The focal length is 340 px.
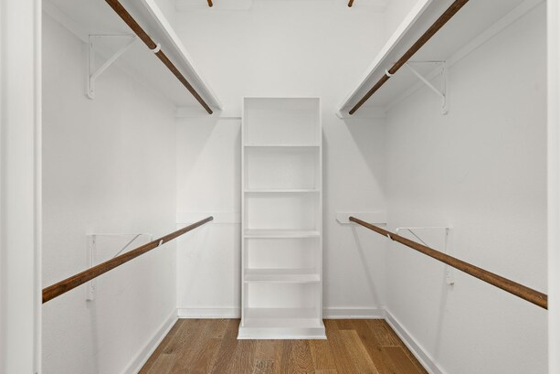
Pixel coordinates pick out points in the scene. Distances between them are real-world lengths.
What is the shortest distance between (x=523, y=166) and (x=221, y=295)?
212 centimetres

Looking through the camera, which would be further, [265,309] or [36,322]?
[265,309]

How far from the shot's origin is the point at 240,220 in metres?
2.60

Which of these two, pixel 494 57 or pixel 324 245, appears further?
pixel 324 245

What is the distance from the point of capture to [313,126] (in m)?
2.59

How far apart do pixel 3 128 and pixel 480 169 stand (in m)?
1.53

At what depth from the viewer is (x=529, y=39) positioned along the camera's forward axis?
115 centimetres

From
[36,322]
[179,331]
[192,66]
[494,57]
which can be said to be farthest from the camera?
[179,331]

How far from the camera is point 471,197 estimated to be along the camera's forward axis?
1457mm

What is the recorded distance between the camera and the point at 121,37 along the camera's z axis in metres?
1.34

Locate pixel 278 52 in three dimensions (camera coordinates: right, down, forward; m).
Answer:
(-0.01, -1.04, 2.62)

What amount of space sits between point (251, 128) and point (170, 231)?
97 cm

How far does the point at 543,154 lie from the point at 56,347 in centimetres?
178

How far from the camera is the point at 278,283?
97.9 inches

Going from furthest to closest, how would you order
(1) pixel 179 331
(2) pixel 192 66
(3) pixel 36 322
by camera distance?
(1) pixel 179 331, (2) pixel 192 66, (3) pixel 36 322

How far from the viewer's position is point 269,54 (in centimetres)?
262

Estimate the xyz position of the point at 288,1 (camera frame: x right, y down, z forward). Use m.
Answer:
(0.06, -1.43, 2.61)

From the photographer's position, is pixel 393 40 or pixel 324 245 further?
pixel 324 245

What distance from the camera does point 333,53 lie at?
263cm

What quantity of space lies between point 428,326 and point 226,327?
1.34m

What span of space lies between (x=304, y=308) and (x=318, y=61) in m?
1.91

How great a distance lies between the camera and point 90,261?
137 centimetres

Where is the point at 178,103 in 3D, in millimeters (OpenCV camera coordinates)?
(-745, -610, 2473)
